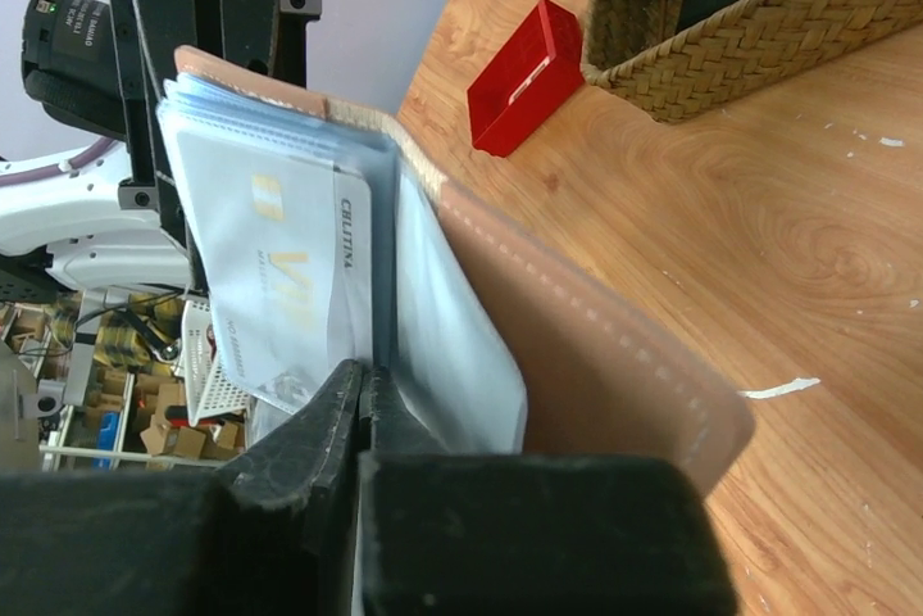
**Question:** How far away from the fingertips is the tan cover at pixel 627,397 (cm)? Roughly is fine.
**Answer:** 8 cm

